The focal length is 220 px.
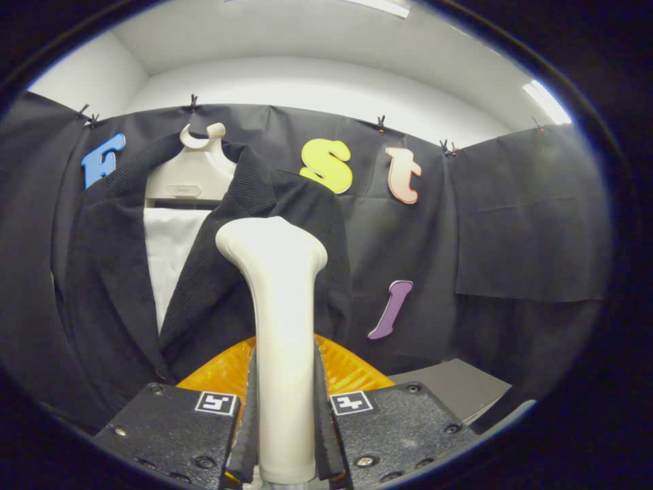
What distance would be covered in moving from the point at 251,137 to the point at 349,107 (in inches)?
20.56

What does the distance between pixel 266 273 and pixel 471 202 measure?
961 millimetres

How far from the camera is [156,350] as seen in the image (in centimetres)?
15.4

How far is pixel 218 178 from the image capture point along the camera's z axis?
23.8cm

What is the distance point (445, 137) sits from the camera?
0.984 meters

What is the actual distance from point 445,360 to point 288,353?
4.148ft

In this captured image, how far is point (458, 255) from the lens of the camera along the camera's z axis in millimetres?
855

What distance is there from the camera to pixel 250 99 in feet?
2.304

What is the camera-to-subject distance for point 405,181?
838 millimetres

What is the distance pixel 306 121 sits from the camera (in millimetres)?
763

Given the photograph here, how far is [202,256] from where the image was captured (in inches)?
7.44

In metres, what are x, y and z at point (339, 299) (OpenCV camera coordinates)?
(0.017, 0.071, 0.248)

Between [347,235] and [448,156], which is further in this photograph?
[448,156]

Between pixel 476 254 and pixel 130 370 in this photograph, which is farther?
pixel 476 254

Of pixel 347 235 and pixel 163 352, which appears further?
pixel 347 235

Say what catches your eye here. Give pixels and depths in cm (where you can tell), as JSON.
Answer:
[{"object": "steamer", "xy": [279, 327], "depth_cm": 11.1}, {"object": "pale hanger", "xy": [191, 173]}, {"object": "black cloth wall", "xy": [528, 224]}, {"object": "white shirt", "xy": [171, 252], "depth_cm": 19.4}, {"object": "jacket", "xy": [120, 272], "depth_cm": 15.3}]

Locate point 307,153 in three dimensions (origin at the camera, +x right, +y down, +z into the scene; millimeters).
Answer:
(-57, -386, 742)

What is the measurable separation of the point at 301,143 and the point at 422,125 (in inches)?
29.32
